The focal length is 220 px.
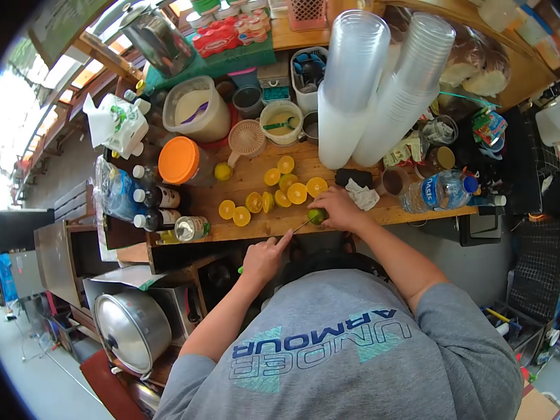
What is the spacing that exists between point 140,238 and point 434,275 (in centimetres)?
81.6

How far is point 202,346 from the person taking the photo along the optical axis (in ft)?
1.203

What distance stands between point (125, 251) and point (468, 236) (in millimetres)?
1701

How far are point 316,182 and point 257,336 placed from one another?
43.7 centimetres

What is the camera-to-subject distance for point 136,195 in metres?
0.458

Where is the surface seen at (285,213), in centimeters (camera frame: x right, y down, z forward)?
(1.6, 1.0, 63.3)

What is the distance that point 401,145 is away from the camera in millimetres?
483

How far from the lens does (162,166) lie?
518 mm

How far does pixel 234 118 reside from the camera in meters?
0.653

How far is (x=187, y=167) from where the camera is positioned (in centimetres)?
50.7

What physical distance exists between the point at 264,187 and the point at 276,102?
26.0 cm

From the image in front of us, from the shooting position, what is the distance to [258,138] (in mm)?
603

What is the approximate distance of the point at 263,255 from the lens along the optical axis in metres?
0.470

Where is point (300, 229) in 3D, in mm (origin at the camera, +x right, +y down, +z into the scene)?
(63, 59, 648)

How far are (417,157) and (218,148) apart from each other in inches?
23.71

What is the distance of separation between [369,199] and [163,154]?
58.4 cm

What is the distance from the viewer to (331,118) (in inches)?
13.11

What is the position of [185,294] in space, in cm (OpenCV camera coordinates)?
(-38.9, 33.5, 76.7)
